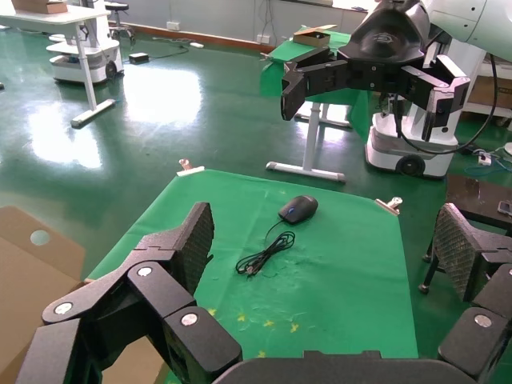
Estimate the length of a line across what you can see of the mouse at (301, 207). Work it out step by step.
Real size ≈ 9.4 cm
Edges: (285, 221), (314, 197)
Size in pixels = √((314 − 285)² + (221 − 197)²) = 38 px
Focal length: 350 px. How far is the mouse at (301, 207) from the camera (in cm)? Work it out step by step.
Distance = focal length × real size ÷ size in pixels = 350 × 9.4 ÷ 38 = 86.6 cm
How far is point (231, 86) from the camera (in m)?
3.505
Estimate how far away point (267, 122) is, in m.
2.859
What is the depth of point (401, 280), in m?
0.698
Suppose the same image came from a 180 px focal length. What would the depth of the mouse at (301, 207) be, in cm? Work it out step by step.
Distance = focal length × real size ÷ size in pixels = 180 × 9.4 ÷ 38 = 44.5 cm
